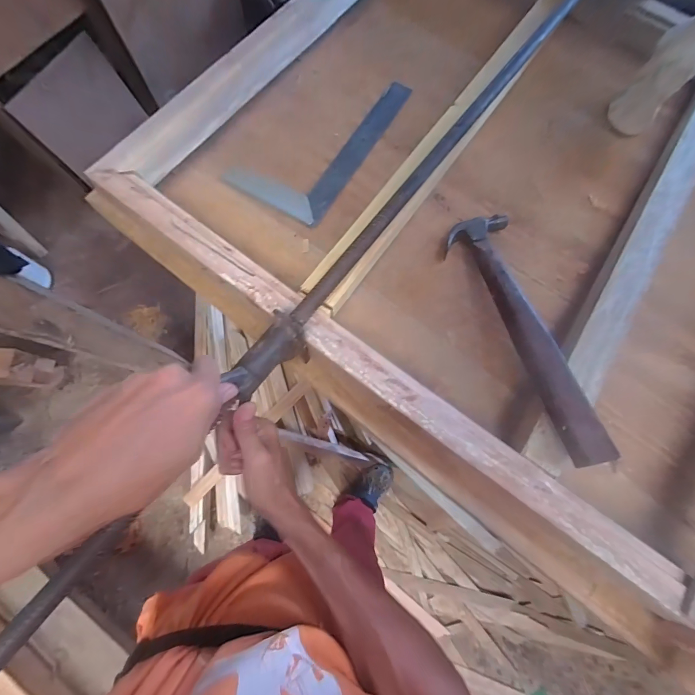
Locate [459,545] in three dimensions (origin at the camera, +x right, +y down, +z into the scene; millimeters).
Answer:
(427, 756, 1326)

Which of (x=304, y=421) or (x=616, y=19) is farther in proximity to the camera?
(x=304, y=421)

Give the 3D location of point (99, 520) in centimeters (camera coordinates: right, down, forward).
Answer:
(-13.7, 9.6, 19.2)

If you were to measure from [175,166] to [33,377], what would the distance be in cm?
128.1

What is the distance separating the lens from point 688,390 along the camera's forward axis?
1.447ft

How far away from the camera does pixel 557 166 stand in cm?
53.7

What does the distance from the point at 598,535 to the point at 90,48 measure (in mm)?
2240

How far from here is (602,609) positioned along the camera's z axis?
0.369 meters

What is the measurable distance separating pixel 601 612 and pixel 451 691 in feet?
0.618

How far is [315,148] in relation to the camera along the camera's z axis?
52.5 cm

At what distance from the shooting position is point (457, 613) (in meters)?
1.287

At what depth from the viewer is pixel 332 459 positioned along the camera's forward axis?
1386 millimetres

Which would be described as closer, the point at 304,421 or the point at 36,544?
the point at 36,544

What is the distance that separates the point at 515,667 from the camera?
1.274 metres

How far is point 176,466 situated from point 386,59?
2.285ft

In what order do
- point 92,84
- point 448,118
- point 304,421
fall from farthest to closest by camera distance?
point 92,84 > point 304,421 > point 448,118

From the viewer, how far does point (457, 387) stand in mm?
440

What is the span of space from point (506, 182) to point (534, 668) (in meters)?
1.688

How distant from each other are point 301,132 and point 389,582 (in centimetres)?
145.1

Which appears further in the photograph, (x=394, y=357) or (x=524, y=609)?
(x=524, y=609)

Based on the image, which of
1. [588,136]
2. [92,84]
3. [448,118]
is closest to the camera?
[448,118]

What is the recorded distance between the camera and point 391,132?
1.789ft

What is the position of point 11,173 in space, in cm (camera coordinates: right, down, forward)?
(-181.8, -94.1, 187.3)
